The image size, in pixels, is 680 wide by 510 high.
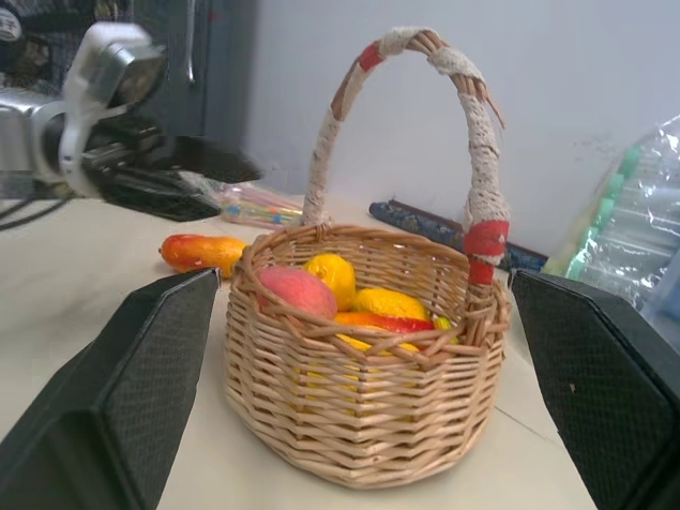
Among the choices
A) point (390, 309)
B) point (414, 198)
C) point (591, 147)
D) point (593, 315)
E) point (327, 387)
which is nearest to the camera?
point (593, 315)

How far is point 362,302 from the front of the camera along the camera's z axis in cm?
36.5

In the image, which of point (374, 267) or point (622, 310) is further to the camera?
point (374, 267)

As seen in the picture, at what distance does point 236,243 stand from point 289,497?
0.995 feet

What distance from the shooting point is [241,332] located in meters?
0.260

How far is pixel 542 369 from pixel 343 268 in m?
0.264

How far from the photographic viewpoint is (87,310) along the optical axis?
36.8cm

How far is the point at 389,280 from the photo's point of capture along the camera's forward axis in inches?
15.63

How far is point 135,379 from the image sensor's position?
0.201 ft

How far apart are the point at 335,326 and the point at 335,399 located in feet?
0.136

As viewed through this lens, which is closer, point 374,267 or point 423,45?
point 423,45

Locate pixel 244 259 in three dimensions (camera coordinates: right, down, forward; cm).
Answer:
(-6.3, 0.3, 28.1)

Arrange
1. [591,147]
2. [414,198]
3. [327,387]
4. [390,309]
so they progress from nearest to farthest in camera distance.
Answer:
[327,387] < [390,309] < [591,147] < [414,198]

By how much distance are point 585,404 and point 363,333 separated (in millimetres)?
145

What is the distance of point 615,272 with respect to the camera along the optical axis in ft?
1.397

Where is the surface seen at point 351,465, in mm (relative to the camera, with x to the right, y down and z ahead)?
(7, 116, 231)

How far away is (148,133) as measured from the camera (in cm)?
29.8

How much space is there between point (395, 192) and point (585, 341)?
32.56 inches

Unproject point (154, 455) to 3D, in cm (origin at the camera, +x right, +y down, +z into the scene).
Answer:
(-3.0, 3.2, 6.7)

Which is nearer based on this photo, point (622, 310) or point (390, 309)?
point (622, 310)

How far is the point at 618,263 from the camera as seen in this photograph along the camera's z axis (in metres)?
0.427

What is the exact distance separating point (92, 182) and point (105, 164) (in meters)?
0.015

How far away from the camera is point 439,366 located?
21.9 centimetres
